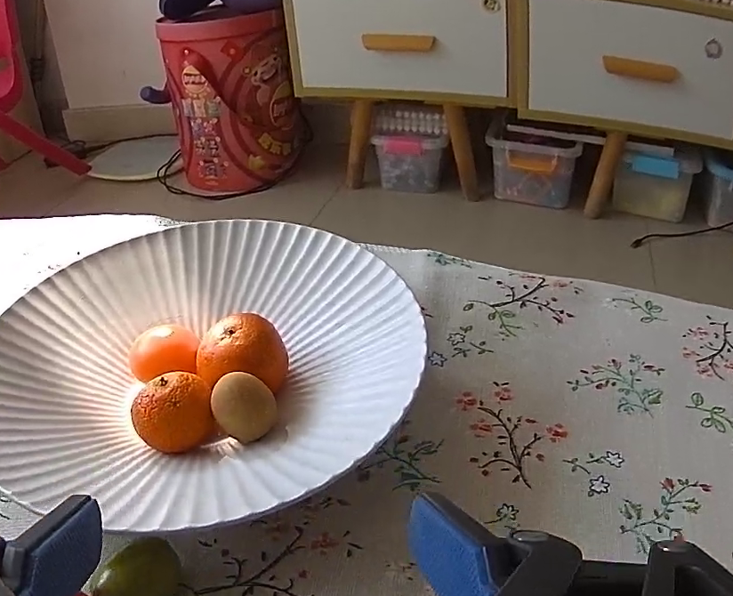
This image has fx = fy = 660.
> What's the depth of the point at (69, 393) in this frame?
Approx. 0.285 m.
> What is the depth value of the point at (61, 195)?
Approx. 1.335 m.
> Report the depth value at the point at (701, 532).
Approx. 0.238 m.
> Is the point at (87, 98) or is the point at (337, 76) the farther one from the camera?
The point at (87, 98).
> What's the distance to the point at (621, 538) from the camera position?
Approx. 0.239 m.
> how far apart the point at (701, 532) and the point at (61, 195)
Approx. 1.399 m.
